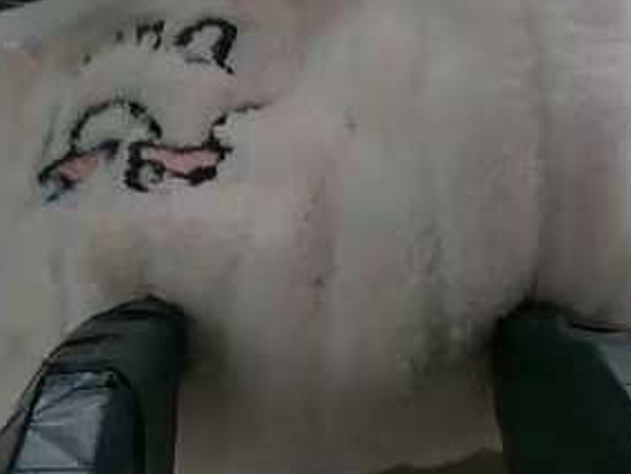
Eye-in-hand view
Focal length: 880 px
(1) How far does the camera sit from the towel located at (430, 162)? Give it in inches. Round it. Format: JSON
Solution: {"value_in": 3}
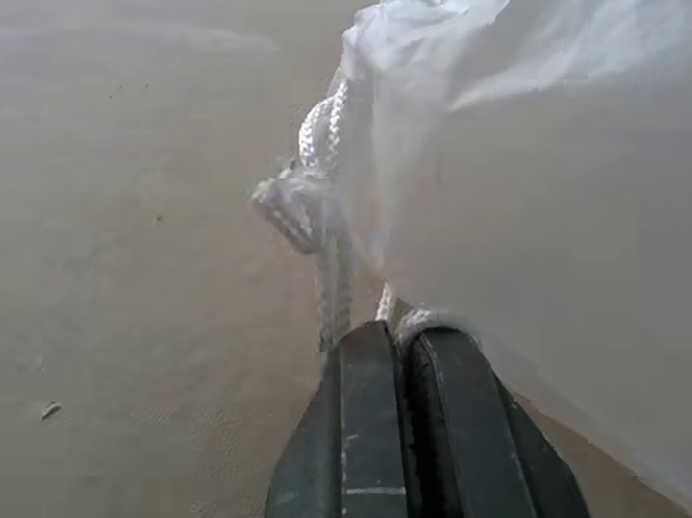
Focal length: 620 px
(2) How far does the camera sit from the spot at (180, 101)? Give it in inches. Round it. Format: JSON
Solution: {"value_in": 8}
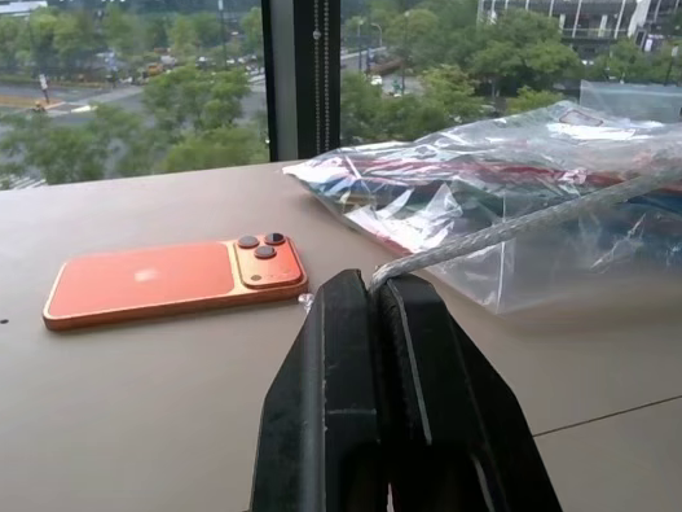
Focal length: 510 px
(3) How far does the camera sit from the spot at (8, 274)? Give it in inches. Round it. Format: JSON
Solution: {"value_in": 15}
